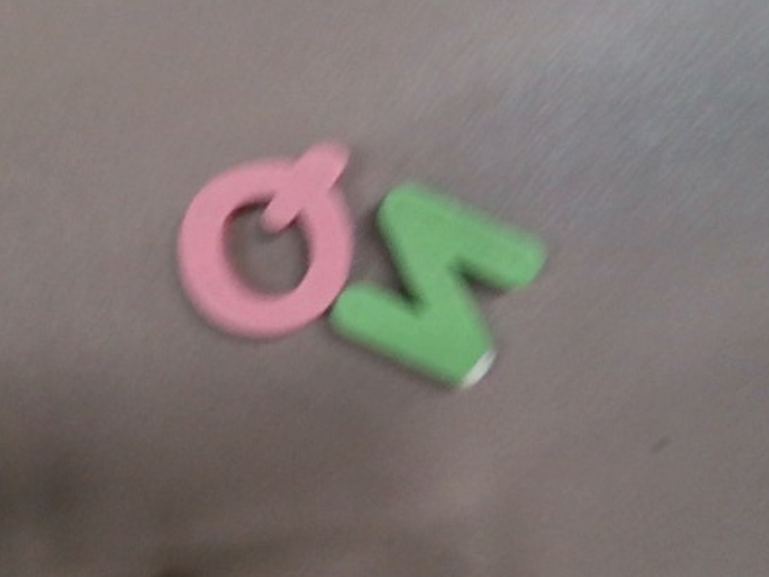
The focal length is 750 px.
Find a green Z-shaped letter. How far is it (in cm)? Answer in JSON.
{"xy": [443, 243], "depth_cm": 14.0}
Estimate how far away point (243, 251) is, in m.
0.15
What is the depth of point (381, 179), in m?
0.15
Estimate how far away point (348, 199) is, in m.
0.15
